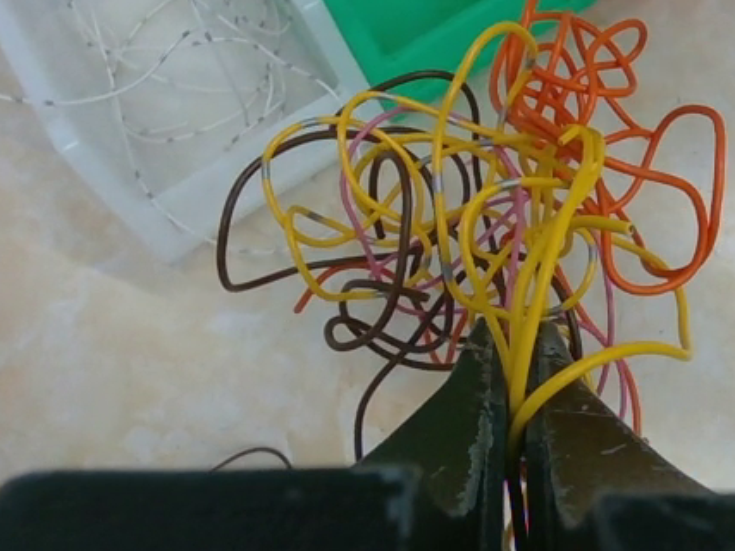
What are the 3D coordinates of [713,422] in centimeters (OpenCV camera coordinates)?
(15.8, 6.8, 31.9)

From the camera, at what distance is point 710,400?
321mm

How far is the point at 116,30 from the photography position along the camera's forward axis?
16.39 inches

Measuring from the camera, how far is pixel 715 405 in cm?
32.0

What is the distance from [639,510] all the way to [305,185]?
0.35 metres

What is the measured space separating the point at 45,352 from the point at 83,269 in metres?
0.04

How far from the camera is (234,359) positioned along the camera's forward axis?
1.208 ft

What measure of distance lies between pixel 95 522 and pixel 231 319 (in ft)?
1.12

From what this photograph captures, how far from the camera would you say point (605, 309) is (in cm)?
34.0

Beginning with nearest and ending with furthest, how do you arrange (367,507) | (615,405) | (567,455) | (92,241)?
(367,507), (567,455), (615,405), (92,241)

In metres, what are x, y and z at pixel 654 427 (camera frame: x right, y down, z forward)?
(0.131, 0.070, 0.324)

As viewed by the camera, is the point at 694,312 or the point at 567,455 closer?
the point at 567,455

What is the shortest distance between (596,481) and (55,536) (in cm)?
5.3

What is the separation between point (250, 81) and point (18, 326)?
0.16 meters

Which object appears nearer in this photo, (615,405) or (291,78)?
(615,405)

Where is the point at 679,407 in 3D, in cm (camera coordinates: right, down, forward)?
(14.3, 6.1, 32.3)

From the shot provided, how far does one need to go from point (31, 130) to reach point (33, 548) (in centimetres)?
41.8

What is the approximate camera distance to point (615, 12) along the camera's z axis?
0.37 m

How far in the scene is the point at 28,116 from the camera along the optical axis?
418mm

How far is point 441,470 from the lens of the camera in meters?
0.08

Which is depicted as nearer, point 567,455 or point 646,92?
point 567,455

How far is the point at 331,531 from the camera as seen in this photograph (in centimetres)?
3.3

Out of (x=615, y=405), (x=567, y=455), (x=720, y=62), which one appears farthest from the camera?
(x=720, y=62)
